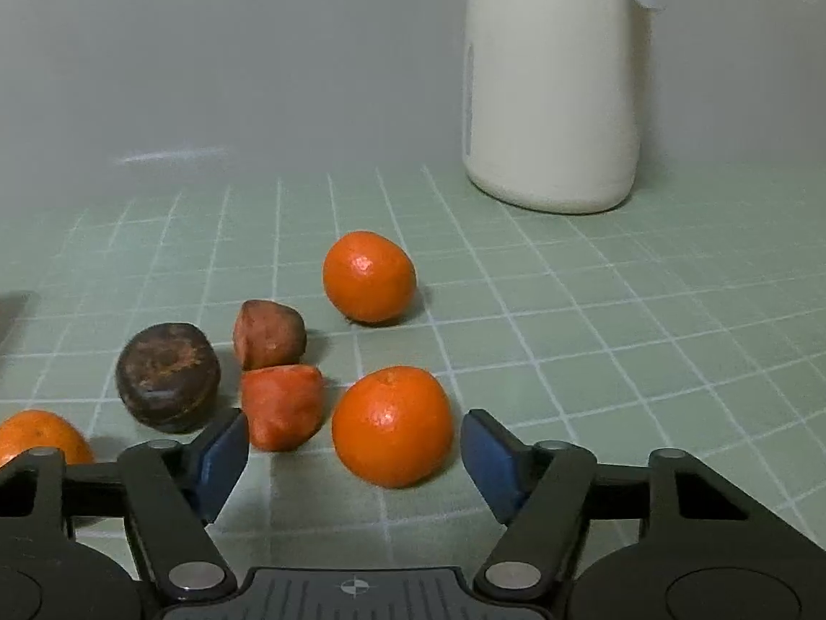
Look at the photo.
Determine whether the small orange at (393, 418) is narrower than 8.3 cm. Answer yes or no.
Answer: yes
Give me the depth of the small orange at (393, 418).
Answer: 15.3 cm
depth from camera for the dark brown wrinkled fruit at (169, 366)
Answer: 18.9 cm
